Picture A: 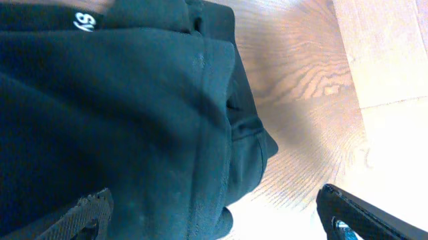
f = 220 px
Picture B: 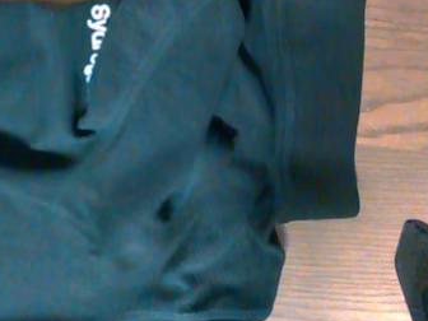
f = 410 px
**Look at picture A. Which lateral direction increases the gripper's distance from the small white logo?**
right

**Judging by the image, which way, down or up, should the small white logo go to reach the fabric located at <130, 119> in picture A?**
down

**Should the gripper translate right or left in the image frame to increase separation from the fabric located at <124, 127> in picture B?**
right

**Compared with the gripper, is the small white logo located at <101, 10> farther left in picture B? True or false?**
true

